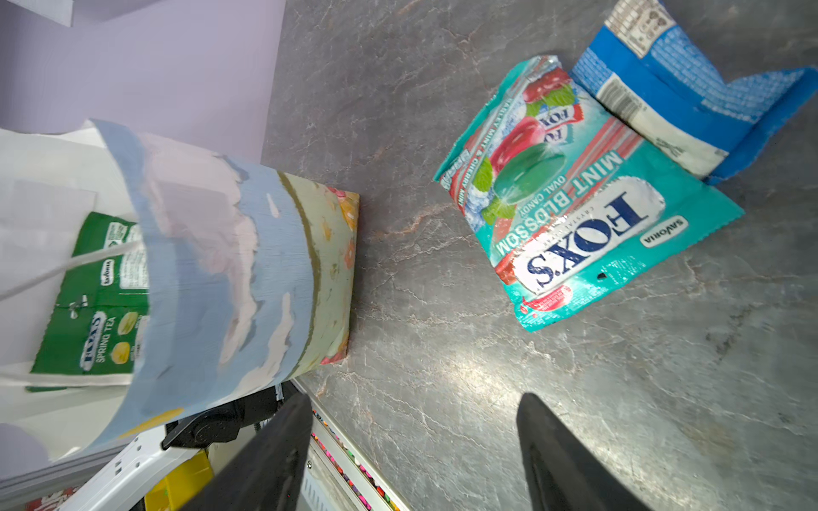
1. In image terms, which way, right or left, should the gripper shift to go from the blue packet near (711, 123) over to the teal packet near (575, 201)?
left
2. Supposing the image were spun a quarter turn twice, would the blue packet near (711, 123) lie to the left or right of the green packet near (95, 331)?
left
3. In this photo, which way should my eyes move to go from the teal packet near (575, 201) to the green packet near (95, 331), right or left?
left
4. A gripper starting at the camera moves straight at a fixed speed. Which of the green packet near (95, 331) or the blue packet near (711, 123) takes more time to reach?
the green packet
